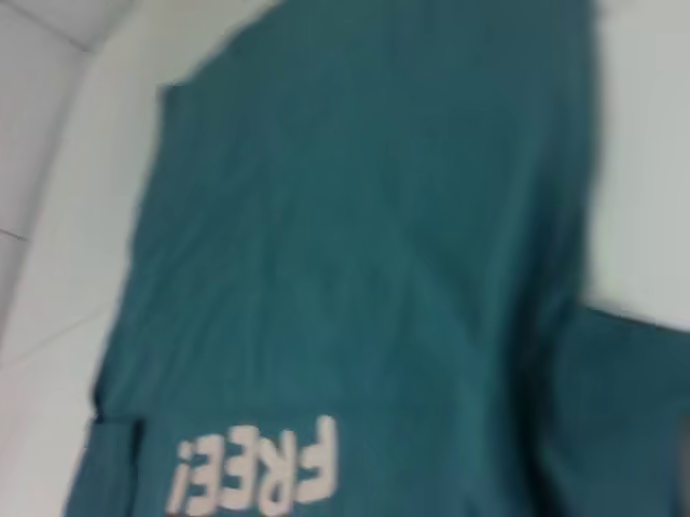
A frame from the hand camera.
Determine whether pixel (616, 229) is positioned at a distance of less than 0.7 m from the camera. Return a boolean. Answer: true
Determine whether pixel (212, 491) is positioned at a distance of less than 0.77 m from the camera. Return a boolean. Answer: true
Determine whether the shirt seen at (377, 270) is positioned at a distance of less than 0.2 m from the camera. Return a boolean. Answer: false
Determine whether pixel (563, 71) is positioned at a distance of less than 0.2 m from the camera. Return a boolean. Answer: false
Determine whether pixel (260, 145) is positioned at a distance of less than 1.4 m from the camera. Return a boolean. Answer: true
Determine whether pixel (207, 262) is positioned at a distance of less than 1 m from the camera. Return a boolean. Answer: true
